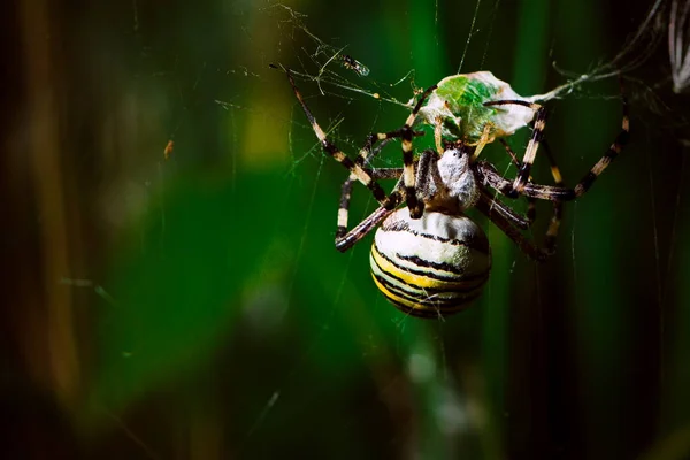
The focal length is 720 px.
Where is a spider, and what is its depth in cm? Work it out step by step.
Position in the image: (445, 189)
Edge pixels: (373, 275), (625, 99)
Span in pixels = sqrt((625 - 373)^2 + (275 - 99)^2) = 307 px
Real span ≈ 2.7 cm
Distance from the camera = focal length * real span / span in pixels = 720 * 2.7 / 307 = 6.3 cm
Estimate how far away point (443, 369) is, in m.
0.09
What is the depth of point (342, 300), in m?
0.09
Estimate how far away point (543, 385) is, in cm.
8.3
